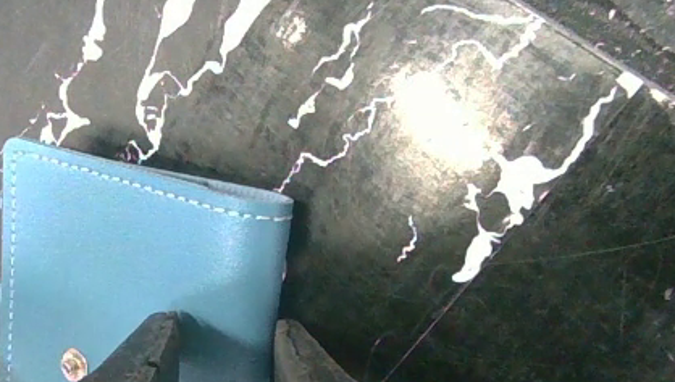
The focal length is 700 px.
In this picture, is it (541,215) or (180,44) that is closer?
(541,215)

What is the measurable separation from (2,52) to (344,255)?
10.6 cm

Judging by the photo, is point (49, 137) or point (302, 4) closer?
point (302, 4)

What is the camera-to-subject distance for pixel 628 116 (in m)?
0.118

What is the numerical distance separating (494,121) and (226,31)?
0.057 m

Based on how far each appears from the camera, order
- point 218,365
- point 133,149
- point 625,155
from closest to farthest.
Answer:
point 625,155, point 218,365, point 133,149

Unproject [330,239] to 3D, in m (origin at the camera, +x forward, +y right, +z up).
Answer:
(0.143, -0.002, -0.010)

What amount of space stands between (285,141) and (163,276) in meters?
0.038

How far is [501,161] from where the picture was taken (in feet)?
0.418

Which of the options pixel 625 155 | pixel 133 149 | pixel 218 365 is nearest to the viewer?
pixel 625 155

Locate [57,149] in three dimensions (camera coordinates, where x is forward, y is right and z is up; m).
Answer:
(0.148, -0.062, 0.009)

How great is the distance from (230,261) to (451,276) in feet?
0.139

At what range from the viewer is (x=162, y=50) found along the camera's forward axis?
15.3cm

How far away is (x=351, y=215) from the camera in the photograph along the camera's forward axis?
0.460 feet

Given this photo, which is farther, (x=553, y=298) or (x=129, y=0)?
(x=129, y=0)

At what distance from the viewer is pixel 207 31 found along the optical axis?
0.148m

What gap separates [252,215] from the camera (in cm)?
13.6

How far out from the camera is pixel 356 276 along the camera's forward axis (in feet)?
0.465

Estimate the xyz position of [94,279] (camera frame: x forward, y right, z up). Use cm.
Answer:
(14.8, -5.4, -2.0)

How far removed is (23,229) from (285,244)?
0.208ft

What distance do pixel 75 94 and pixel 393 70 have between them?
0.264 ft

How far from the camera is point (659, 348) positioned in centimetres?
12.1

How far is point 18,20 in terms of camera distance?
0.170 meters
